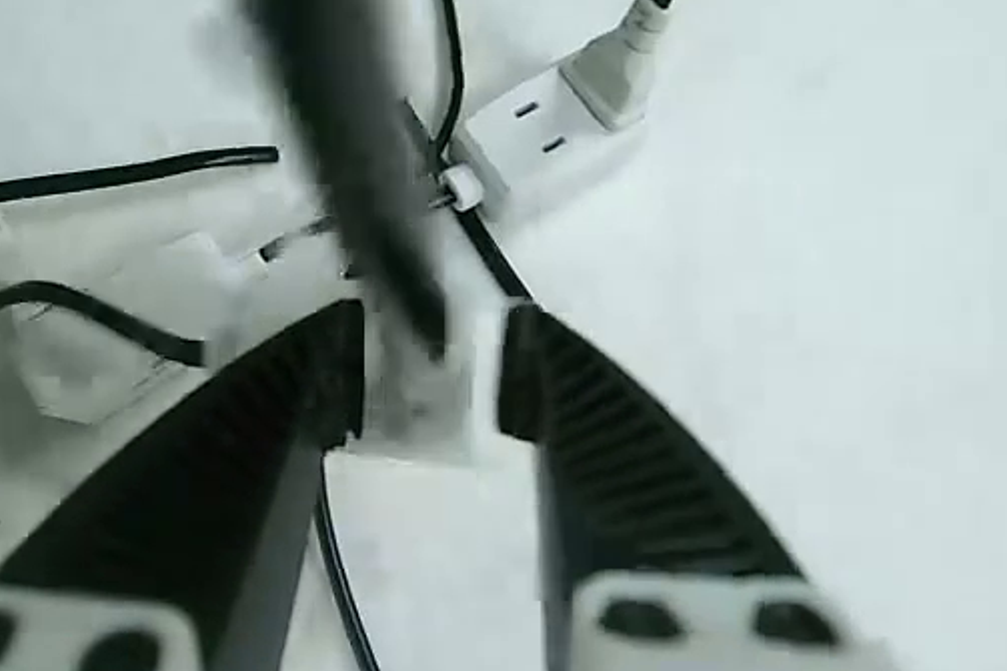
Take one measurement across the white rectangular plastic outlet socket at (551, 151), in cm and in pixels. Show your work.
Actual size ≈ 3.1 cm
Endpoints: (512, 88), (576, 190)
Size in the image = √((576 − 512)² + (190 − 88)²) = 120 px
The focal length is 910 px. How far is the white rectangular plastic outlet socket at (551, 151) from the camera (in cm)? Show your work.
Depth = focal length × actual size / size in the image = 910 × 3.1 / 120 = 23.5 cm
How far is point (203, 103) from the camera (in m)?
0.256
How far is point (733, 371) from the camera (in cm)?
23.2
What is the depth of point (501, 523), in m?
0.215
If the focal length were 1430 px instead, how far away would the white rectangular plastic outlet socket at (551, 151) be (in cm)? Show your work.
Depth = focal length × actual size / size in the image = 1430 × 3.1 / 120 = 36.9 cm
